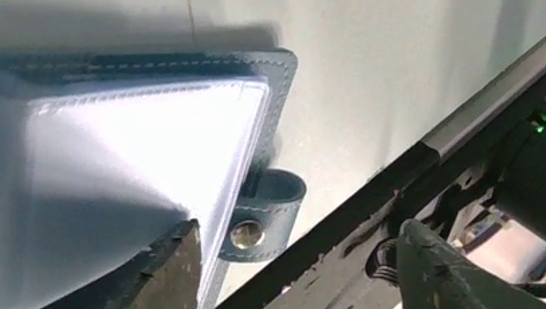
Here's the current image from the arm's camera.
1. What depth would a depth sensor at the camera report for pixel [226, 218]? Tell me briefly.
About 6.2 inches.
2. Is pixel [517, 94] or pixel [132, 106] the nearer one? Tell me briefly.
Pixel [132, 106] is closer to the camera.
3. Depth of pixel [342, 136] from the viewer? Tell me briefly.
I'd estimate 7.9 inches.
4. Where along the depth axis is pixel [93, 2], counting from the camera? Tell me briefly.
I'd say 4.3 inches.
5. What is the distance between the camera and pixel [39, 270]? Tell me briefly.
Pixel [39, 270] sits about 4.6 inches away.
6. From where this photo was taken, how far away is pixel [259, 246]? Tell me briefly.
I'd say 6.8 inches.
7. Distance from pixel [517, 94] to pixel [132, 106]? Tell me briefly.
Straight line: 9.4 inches.
